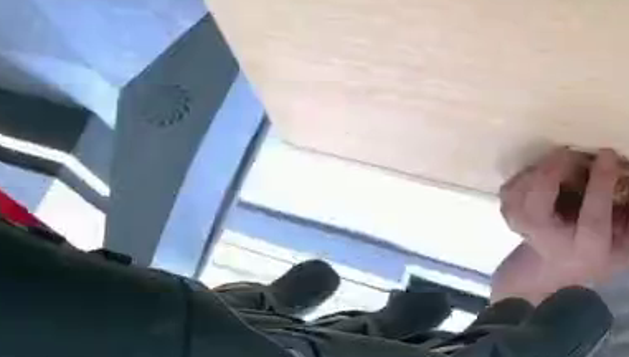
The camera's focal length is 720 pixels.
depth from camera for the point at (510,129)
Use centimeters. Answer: 49.0cm
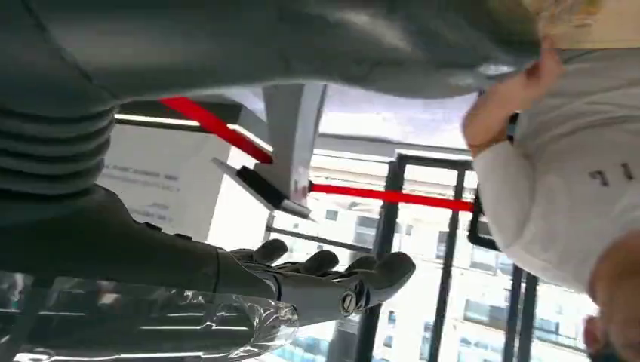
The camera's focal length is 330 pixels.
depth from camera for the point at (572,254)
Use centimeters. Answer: 62.1cm
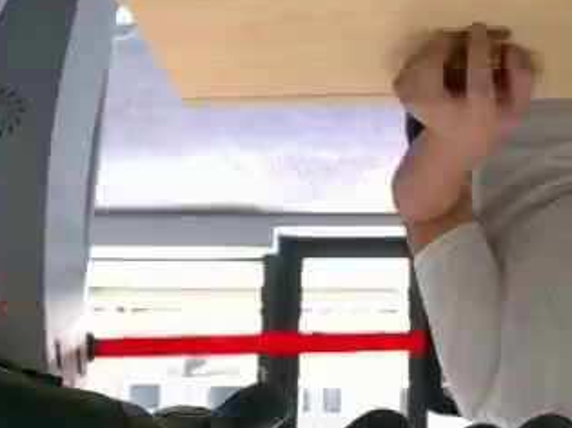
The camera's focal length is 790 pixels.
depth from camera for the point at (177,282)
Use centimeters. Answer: 398.1cm
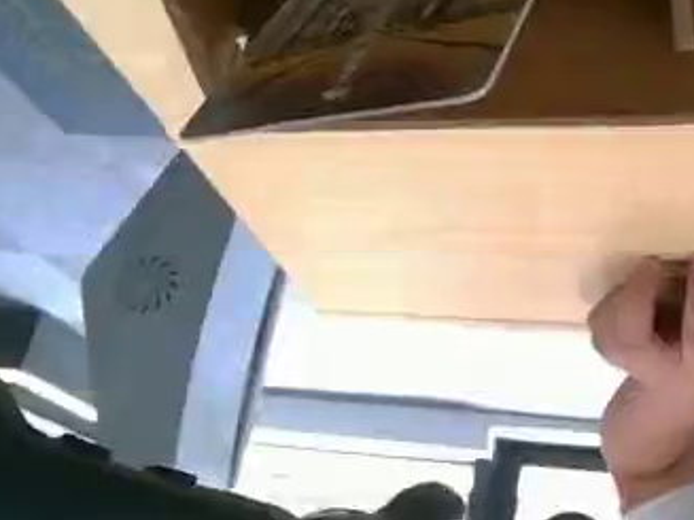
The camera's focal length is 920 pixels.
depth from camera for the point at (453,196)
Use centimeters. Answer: 50.7cm
